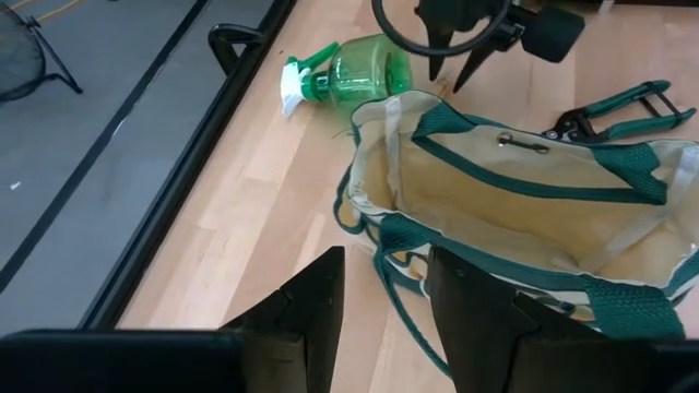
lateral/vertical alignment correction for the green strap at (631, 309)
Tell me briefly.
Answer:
101 millimeters right and 33 millimeters down, roughly.
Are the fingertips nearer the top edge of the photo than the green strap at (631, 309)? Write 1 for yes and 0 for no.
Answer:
1.
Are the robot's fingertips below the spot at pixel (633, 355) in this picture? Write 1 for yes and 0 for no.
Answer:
0.
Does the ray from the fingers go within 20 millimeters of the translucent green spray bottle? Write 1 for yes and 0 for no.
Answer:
0
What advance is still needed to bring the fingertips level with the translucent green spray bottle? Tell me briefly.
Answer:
Approximately 262 millimeters.
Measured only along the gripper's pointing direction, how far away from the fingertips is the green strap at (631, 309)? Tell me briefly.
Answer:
20 millimeters in the pointing direction.
